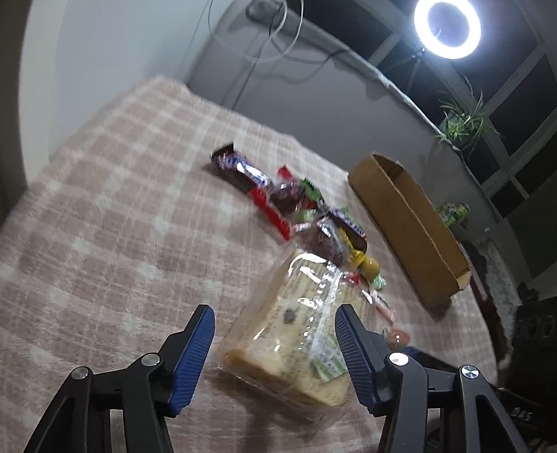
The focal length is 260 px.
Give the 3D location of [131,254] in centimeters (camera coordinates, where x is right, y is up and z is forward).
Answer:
(-9.7, -1.7, 14.9)

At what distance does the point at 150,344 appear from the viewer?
122mm

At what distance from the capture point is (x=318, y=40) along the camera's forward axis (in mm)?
565

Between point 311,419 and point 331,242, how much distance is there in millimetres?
154

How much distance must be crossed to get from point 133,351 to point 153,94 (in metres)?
0.295

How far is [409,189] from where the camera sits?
1.568 ft

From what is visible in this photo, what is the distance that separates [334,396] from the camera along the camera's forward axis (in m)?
0.130

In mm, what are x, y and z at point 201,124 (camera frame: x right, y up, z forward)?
(-93, 125, 286)

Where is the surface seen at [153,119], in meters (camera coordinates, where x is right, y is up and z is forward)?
(-0.137, 0.121, 0.242)

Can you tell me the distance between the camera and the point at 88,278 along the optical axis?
0.122 meters

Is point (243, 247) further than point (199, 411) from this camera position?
Yes

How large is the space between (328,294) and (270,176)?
6.54 inches

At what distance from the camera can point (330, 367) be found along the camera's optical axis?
141 millimetres

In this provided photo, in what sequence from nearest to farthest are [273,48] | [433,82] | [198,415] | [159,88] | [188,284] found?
1. [198,415]
2. [188,284]
3. [159,88]
4. [273,48]
5. [433,82]

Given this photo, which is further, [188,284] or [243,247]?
[243,247]

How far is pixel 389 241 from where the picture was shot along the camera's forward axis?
1.190ft

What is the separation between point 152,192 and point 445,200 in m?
1.165

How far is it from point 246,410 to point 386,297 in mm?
216

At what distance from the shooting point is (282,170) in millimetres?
269

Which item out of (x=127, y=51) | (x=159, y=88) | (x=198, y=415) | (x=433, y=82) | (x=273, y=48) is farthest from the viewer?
(x=433, y=82)

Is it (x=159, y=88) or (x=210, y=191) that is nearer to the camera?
(x=210, y=191)

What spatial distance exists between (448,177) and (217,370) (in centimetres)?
110.0

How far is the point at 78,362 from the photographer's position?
90 mm
